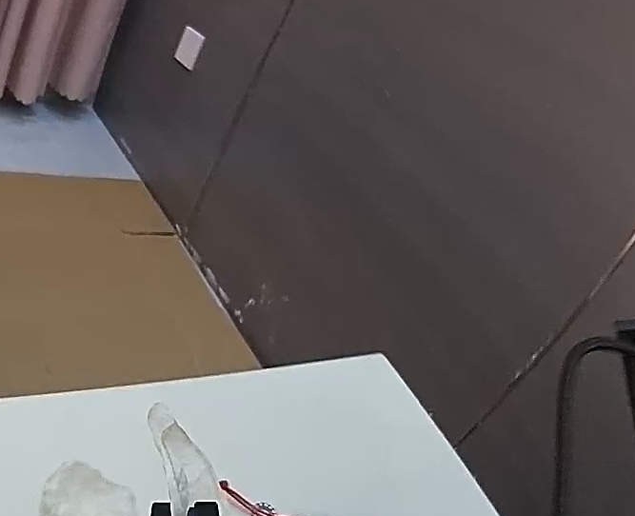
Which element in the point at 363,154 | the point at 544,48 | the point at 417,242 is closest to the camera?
the point at 544,48

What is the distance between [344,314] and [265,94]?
45.7cm

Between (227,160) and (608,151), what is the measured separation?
756 mm

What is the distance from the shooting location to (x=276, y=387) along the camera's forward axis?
346mm

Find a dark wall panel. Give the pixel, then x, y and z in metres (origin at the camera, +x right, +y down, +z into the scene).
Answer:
[508, 87], at (0.266, -0.236, 0.750)

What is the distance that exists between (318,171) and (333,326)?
0.261m

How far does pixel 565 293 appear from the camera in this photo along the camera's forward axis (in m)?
0.683

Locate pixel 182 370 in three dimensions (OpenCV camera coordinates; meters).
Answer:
(-0.228, 0.191, 0.963)

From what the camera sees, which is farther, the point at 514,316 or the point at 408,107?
the point at 408,107

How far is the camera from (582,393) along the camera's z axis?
0.653 meters

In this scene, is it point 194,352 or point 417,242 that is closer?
point 417,242

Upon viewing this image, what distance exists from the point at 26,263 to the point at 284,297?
1.571ft

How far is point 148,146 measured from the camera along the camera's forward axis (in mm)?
1412

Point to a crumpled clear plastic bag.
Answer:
[85,515]

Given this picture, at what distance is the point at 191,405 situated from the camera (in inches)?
11.80

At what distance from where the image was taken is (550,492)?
0.662m

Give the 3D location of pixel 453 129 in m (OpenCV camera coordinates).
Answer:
(0.198, -0.186, 0.812)

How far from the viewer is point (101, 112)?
162.8cm

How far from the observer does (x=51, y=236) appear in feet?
3.548
